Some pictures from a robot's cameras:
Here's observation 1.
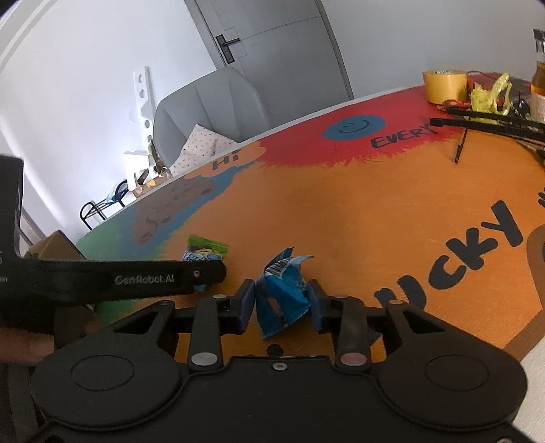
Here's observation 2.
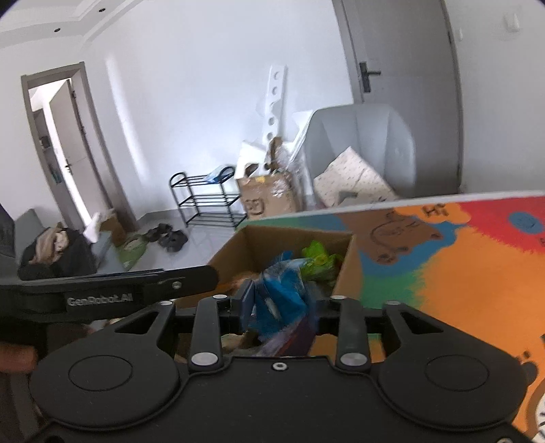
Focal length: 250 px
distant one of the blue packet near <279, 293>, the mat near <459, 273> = The mat.
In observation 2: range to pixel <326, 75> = 1594mm.
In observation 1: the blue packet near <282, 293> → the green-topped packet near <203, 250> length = 117mm.
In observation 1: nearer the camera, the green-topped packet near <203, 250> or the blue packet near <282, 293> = The blue packet.
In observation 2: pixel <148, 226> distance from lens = 2520mm.
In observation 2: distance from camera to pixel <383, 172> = 1022mm.
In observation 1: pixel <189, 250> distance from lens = 222mm.
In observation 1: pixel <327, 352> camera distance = 135mm.
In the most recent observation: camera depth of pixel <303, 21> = 1401mm.
